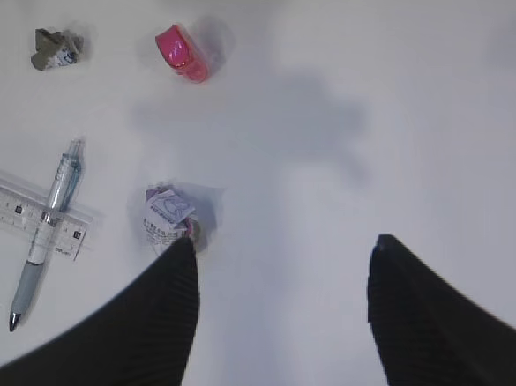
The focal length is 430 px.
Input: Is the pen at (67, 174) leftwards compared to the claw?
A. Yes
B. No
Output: A
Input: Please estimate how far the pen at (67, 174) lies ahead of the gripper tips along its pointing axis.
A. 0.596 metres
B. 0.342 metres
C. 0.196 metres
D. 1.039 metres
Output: C
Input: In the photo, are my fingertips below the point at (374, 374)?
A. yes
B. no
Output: B
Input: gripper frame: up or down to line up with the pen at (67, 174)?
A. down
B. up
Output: A
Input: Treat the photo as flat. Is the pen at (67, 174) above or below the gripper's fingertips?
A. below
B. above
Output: B
